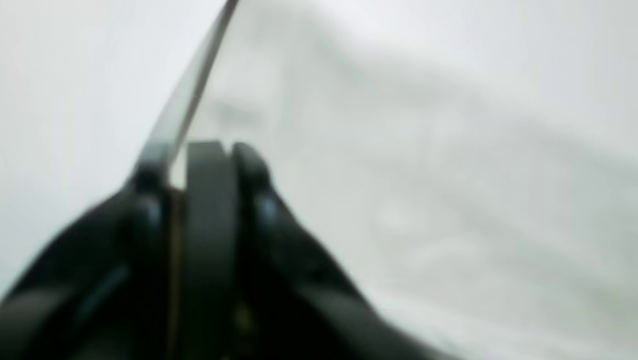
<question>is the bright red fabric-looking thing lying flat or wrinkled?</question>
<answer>it's pale greyish white, not red</answer>
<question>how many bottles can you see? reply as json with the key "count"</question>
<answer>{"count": 0}</answer>
<question>Between the cloth located at (518,236) and the spot at pixel (615,57), how far is it?</question>
<answer>About 7.5cm.</answer>
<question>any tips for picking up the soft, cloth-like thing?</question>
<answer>pinch a fold or edge gently</answer>
